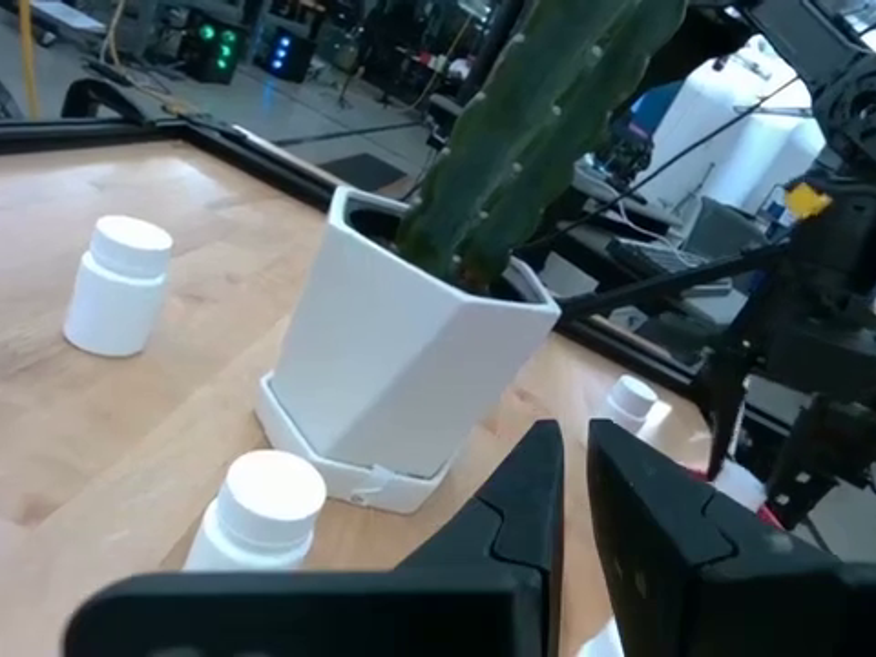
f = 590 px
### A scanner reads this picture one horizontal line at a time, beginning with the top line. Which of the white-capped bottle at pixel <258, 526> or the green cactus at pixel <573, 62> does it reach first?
the green cactus

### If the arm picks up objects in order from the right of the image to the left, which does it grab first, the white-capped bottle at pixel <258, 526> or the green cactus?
the green cactus

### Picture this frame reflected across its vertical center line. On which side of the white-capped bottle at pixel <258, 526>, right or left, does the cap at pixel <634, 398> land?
left

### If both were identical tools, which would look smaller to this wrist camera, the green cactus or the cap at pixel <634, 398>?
the cap

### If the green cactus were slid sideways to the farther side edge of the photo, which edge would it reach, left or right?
left

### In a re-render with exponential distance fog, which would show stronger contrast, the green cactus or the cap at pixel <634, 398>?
the green cactus

